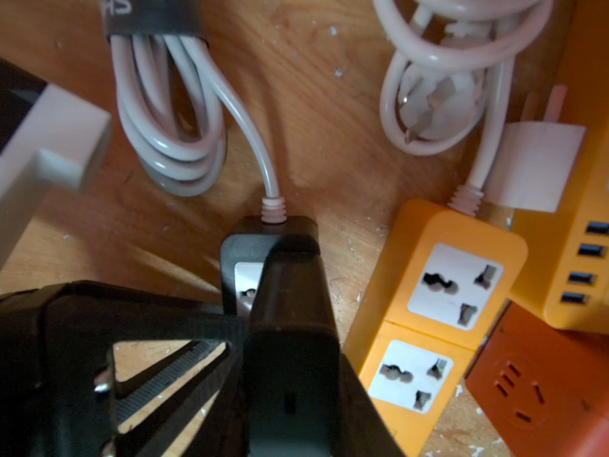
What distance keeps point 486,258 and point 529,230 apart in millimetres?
37

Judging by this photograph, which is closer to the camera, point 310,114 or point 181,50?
point 181,50

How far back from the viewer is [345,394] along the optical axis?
0.077 m

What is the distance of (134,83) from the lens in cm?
9.7

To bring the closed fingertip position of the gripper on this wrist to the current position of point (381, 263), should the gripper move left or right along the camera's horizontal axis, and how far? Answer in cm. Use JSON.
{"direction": "right", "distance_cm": 4.8}

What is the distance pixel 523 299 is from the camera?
13.5 cm

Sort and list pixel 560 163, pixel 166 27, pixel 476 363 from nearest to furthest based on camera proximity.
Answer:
pixel 166 27
pixel 560 163
pixel 476 363

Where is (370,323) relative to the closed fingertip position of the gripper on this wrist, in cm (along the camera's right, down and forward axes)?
(3.9, -0.1, 4.4)

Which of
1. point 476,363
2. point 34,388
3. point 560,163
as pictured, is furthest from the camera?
point 476,363

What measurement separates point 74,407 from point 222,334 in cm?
5.5

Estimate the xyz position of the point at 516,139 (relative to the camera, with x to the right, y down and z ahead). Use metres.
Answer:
(0.092, -0.036, 0.116)

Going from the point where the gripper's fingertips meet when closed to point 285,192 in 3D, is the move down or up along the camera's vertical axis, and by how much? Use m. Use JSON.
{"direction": "up", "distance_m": 0.068}

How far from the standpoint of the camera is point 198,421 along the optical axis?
18.2cm

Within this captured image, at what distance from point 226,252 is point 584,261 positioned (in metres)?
0.160

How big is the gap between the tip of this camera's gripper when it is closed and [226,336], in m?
0.042

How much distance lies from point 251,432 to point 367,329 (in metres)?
0.085

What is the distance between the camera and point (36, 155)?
0.247ft

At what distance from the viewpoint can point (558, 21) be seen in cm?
12.1

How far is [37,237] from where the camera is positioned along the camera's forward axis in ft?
0.494

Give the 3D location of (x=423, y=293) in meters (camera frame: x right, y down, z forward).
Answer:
(0.056, 0.029, 0.125)

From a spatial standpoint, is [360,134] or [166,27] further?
[360,134]

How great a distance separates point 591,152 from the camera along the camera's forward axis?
4.33 inches

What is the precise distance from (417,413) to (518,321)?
0.073 metres

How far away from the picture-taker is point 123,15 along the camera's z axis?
0.301ft

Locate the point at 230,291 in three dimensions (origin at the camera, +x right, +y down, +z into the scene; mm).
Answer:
(-37, 29, 125)

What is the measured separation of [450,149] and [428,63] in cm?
5.1

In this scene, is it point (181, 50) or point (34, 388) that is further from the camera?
point (181, 50)
